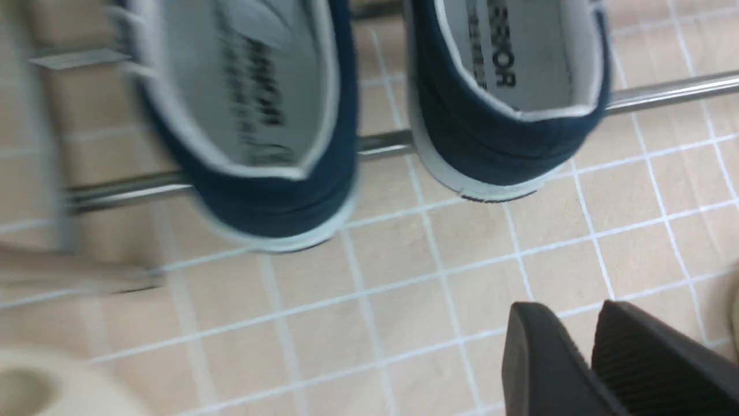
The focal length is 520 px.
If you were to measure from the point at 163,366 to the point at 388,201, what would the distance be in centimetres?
15.7

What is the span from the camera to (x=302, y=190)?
0.518ft

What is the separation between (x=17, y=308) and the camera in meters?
0.29

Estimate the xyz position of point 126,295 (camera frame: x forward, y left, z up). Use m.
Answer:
(0.293, 0.137, -0.045)

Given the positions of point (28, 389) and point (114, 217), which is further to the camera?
point (114, 217)

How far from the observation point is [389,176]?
0.31 m

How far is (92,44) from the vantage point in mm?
304

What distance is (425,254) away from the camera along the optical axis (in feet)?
1.01

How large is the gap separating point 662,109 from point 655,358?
0.955 ft

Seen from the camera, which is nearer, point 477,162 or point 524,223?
point 477,162

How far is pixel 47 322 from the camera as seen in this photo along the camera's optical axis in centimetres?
28.8

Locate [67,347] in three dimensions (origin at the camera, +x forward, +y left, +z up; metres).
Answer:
(0.287, 0.167, -0.073)

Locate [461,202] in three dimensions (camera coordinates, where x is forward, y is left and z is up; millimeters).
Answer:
(314, -54, 7)

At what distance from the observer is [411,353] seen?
302 millimetres

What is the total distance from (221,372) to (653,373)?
0.25 m

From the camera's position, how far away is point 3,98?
297mm

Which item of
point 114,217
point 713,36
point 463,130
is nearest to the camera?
point 463,130

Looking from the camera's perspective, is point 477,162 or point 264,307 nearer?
point 477,162

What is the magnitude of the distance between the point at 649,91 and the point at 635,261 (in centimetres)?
10.1

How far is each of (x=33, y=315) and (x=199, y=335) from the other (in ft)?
0.29

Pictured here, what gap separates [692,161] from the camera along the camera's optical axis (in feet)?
1.09

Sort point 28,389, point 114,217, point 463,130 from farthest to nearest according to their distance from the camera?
point 114,217 → point 28,389 → point 463,130

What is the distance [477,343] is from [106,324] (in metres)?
0.21
